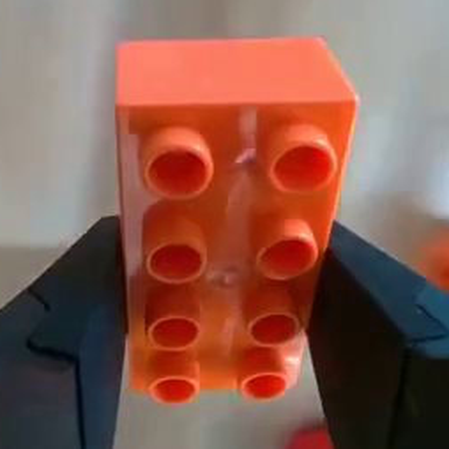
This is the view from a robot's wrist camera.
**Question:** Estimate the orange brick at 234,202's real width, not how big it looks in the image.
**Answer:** 1.2 inches

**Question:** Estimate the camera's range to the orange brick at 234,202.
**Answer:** 3.1 inches

